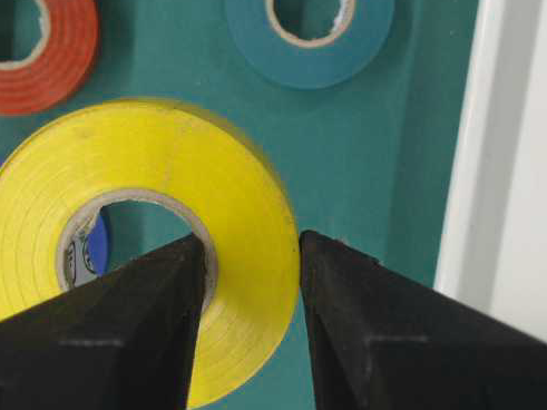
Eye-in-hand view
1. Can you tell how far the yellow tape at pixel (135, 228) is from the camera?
31.9 cm.
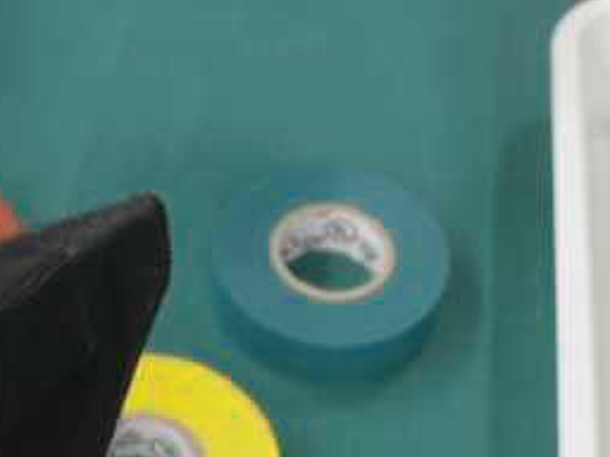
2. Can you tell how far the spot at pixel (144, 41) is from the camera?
53.1 cm.
